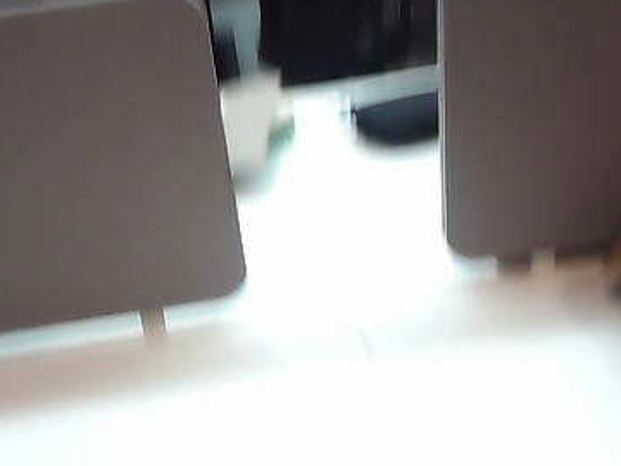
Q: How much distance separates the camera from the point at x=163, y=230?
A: roughly 72.6 centimeters
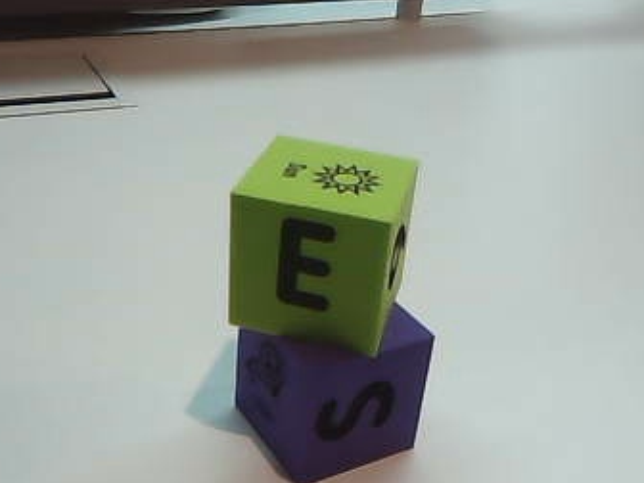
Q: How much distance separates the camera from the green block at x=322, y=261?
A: roughly 27.0 centimeters
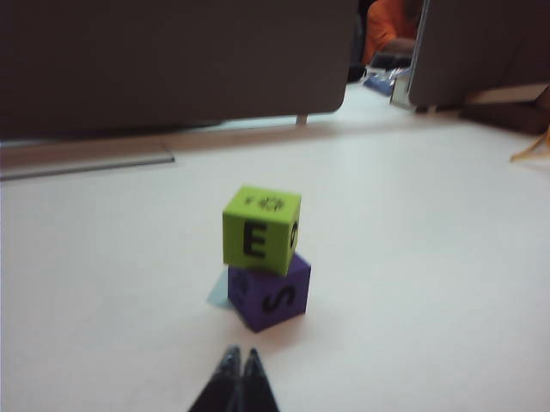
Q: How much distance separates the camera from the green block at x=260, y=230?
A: roughly 28.5 centimeters
